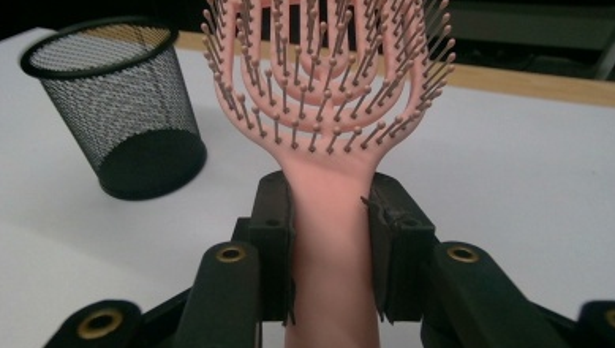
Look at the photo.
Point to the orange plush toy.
I can't answer that: there isn't an orange plush toy in the photo.
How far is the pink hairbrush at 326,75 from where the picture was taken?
9.2 cm or so.
